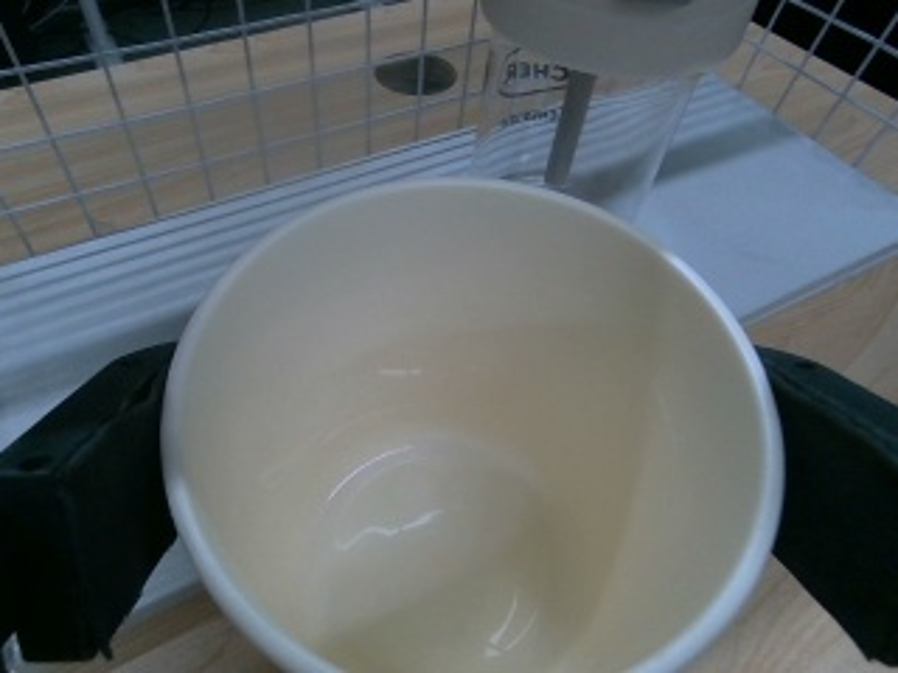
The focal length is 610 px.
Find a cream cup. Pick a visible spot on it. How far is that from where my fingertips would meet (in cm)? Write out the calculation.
Where the fingertips would meet: at (444, 377), depth: about 11.4 cm
Cream cup: at (472, 450), depth: about 13.3 cm
Ahead = object depth - fingertip depth = 13.3 - 11.4 = 1.9 cm
Right of the fingertips: about 0.8 cm
Down from the fingertips: about 1.7 cm
Total distance = sqrt(ahead^2 + right^2 + down^2) = sqrt(1.9^2 + 0.8^2 + 1.7^2) = 2.7 cm
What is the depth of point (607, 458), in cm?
10.5
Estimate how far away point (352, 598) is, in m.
0.111
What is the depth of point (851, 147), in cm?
33.8
